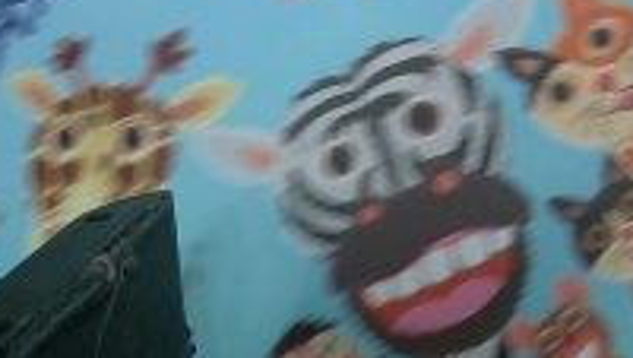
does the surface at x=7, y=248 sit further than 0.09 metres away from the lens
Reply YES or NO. YES
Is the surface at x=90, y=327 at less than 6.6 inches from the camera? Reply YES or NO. YES
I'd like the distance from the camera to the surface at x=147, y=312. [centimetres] 9 centimetres
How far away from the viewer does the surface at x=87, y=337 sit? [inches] 3 inches
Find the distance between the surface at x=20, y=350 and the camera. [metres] 0.06 metres
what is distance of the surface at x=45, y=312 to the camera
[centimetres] 7 centimetres
